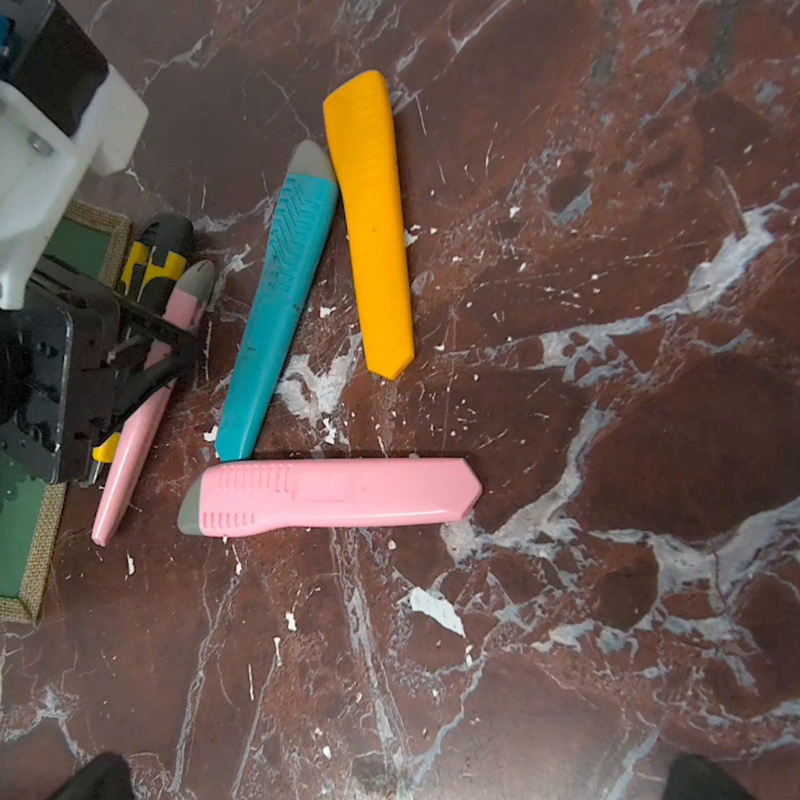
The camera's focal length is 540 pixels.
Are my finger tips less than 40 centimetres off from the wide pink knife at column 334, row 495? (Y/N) Y.
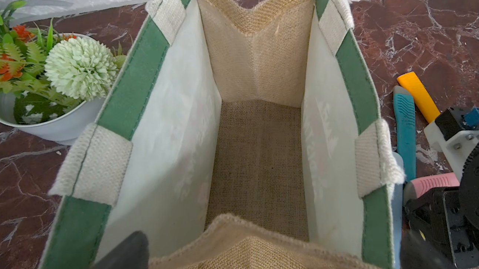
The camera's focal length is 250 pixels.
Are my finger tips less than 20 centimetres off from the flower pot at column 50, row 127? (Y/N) N.
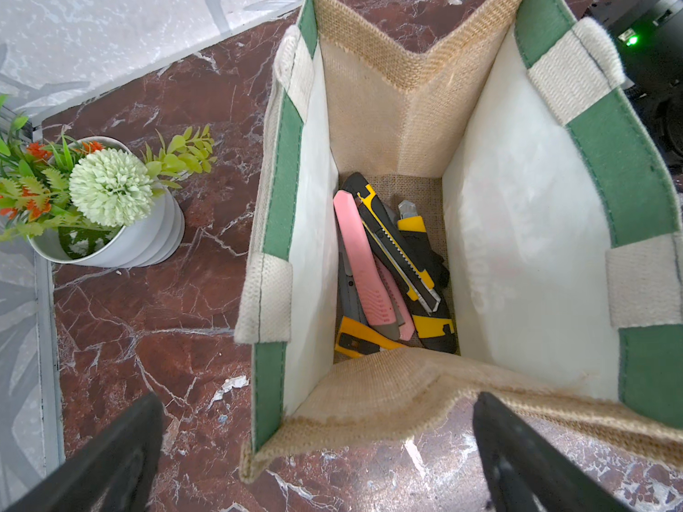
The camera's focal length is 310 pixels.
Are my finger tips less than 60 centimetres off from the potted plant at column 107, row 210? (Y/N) Y.
